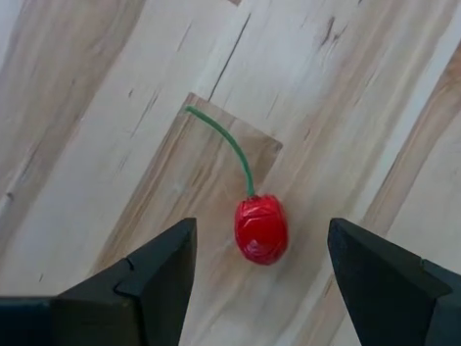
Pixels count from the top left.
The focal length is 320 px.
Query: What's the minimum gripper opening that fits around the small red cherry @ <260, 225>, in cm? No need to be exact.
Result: 2 cm
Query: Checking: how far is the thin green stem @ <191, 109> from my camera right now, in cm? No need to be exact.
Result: 13 cm
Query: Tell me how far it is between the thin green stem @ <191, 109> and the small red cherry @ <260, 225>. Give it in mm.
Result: 54 mm
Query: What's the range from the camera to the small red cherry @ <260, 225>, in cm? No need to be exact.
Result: 12 cm
